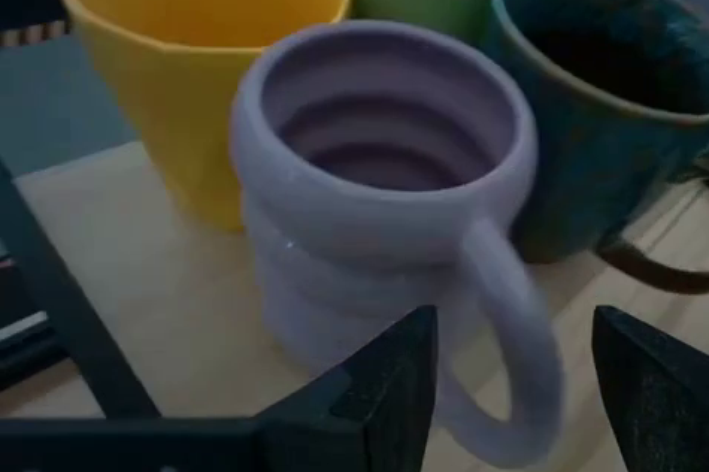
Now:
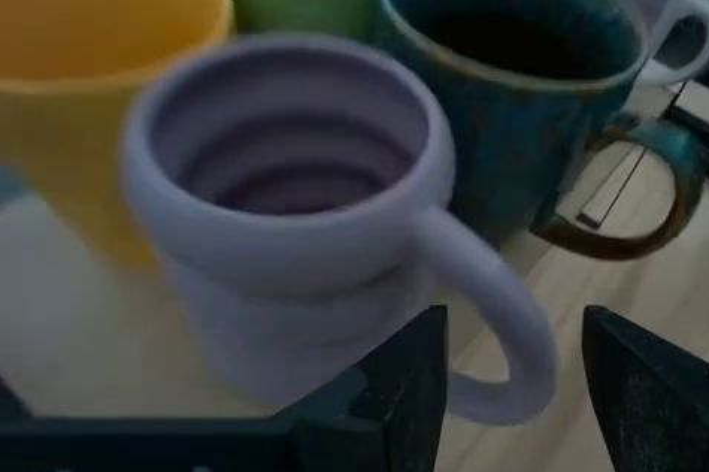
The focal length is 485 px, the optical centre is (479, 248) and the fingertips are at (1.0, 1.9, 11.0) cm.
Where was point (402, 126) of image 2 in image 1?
[489, 128]
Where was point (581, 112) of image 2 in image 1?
[671, 144]
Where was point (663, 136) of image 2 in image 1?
out of view
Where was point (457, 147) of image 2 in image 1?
[540, 157]
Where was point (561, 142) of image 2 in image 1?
[644, 170]
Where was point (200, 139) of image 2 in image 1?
[306, 103]
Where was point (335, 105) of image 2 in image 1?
[433, 97]
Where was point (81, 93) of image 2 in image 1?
[211, 57]
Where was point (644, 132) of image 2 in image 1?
out of view
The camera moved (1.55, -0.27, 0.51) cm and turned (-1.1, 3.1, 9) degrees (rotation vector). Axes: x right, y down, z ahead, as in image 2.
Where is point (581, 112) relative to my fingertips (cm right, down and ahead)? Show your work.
Match in image 1: (671, 144)
Lens distortion: small
Without the rotation = (671, 144) rotated by (1.1, -3.1, -9) degrees = (623, 110)
Parallax in x = 623 - 581 = 42 px
Pixels from centre = 623 - 479 = 144 px
Depth = (focal length · move right - pixels from centre · move ahead) / parallax = (485 · 1.55 - 144 · 0.51) / 42 = (751.75 - 73.44) / 42 = 678.31 / 42 = 16.2 cm
Right of the camera = (x - centre x) · depth / focal length = (581 - 479) · 16.2 / 485 = 3.4 cm
Down from the camera = (y - centre y) · depth / focal length = (112 - 248) · 16.2 / 485 = -4.5 cm
From the fingertips = (right, down, depth) - fingertips = (3.4, -4.5, 16.2) - (1.0, 1.9, 11.0) = (2.4, -6.4, 5.2) cm
Between the fingers? no
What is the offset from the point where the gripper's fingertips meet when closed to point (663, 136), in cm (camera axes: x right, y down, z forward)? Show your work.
Match in image 1: out of view, so can't triangulate
Depth ≈ 15.8 cm
Right of the camera = (x - centre x) · depth / focal length = (663 - 479) · 15.8 / 485 = 6.0 cm
Down from the camera = (y - centre y) · depth / focal length = (136 - 248) · 15.8 / 485 = -3.6 cm
From the fingertips = (right, down, depth) - fingertips = (6.0, -3.6, 15.8) - (1.0, 1.9, 11.0) = (5.0, -5.5, 4.8) cm
Between the fingers? no
